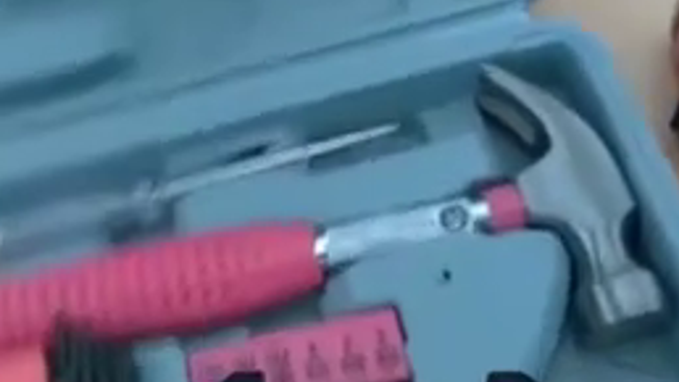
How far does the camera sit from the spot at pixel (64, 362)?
0.193 meters.

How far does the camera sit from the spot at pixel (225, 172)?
0.234 meters.

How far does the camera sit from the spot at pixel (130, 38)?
0.265 meters.

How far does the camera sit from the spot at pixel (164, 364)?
0.205 meters.

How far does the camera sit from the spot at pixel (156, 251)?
0.217 meters.

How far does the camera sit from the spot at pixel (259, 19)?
0.268 meters.

